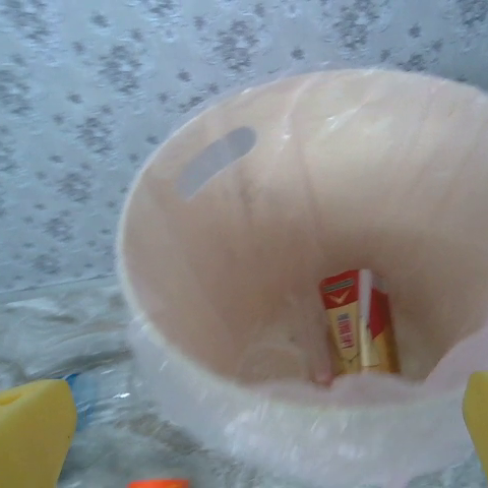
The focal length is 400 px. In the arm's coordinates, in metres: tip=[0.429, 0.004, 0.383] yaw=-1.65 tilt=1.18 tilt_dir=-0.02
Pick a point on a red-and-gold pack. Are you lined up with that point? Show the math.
Red-and-gold pack: pixel (354, 325)
Going straight down, the gripper lands: below the picture
Gap right in the picture ≈ 0.049 m
Gap up in the picture ≈ 0.173 m
Picture right, in the arm's axes = (cos(yaw), sin(yaw)) = (cos(-1.65), sin(-1.65)) = (-0.079, -0.997)
Picture up, in the arm's axes = (-sin(yaw), cos(yaw)) = (0.997, -0.079)
Move = gap right · picture right + gap up · picture up = 0.049 · (-0.079, -0.997) + 0.173 · (0.997, -0.079) = (0.169, -0.063) m
Target = tip + move = (0.429, 0.004) + (0.169, -0.063) = (0.598, -0.059) m
Length of the move = √(0.169² + (-0.063)²) = 0.180 m
Lined up (within 0.02 m)? 0.180 ≥ 0.02, so no
